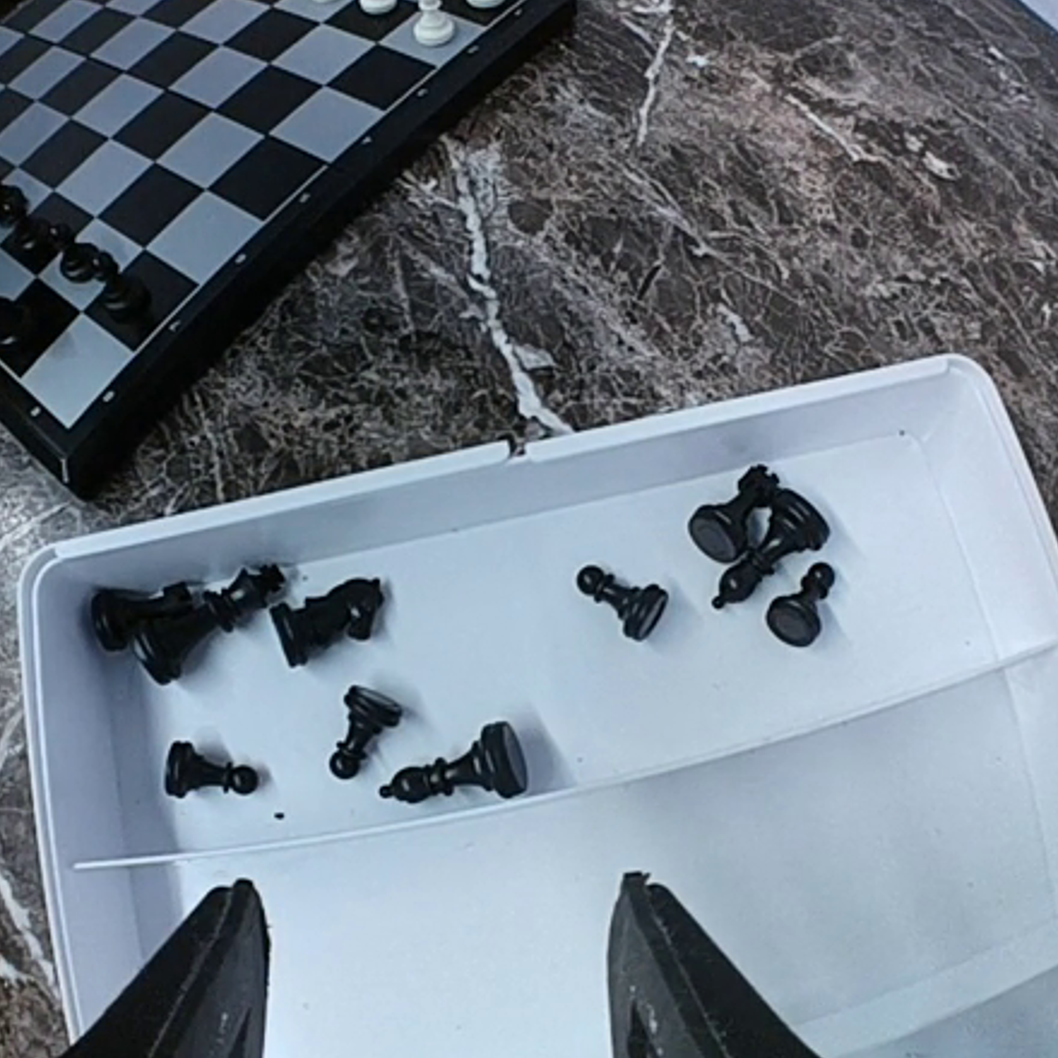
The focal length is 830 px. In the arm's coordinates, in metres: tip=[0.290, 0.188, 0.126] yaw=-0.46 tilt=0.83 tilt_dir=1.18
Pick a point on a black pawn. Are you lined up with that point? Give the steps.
Black pawn: at (640, 604)
Going straight down, the gripper lands at: (474, 874)
Gap right in the picture ≈ 0.045 m
Gap up in the picture ≈ 0.068 m
Picture right, in the arm's axes = (cos(yaw), sin(yaw)) = (cos(-0.46), sin(-0.46)) = (0.896, -0.444)
Picture up, in the arm's axes = (-sin(yaw), cos(yaw)) = (0.444, 0.896)
Move = gap right * picture right + gap up * picture up = 0.045 * (0.896, -0.444) + 0.068 * (0.444, 0.896) = (0.071, 0.041) m
Goal = tip + move = (0.290, 0.188) + (0.071, 0.041) = (0.361, 0.229) m
Distance to move = sqrt(0.071^2 + 0.041^2) = 0.082 m
Lined up (within 0.02 m)? 0.082 >= 0.02, so no
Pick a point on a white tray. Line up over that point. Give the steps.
White tray: at (886, 809)
Going straight down, the gripper lands at: (474, 874)
Gap right in the picture ≈ 0.112 m
Gap up in the picture ≈ 0.009 m
Picture right, in the arm's axes = (cos(yaw), sin(yaw)) = (cos(-0.46), sin(-0.46)) = (0.896, -0.444)
Picture up, in the arm's axes = (-sin(yaw), cos(yaw)) = (0.444, 0.896)
Move = gap right * picture right + gap up * picture up = 0.112 * (0.896, -0.444) + 0.009 * (0.444, 0.896) = (0.104, -0.042) m
Goal = tip + move = (0.290, 0.188) + (0.104, -0.042) = (0.394, 0.146) m
Distance to move = sqrt(0.104^2 + (-0.042)^2) = 0.112 m
Lined up to begin with (within 0.02 m)? 0.112 >= 0.02, so no
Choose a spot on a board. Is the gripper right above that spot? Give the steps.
Board: at (203, 116)
Going straight down, the gripper lands at: (474, 874)
Gap right in the picture ≈ -0.099 m
Gap up in the picture ≈ 0.267 m
Picture right, in the arm's axes = (cos(yaw), sin(yaw)) = (cos(-0.46), sin(-0.46)) = (0.896, -0.444)
Picture up, in the arm's axes = (-sin(yaw), cos(yaw)) = (0.444, 0.896)
Move = gap right * picture right + gap up * picture up = -0.099 * (0.896, -0.444) + 0.267 * (0.444, 0.896) = (0.030, 0.283) m
Goal = tip + move = (0.290, 0.188) + (0.030, 0.283) = (0.320, 0.471) m
Distance to move = sqrt(0.030^2 + 0.283^2) = 0.285 m
Lined up (within 0.02 m)? 0.285 >= 0.02, so no
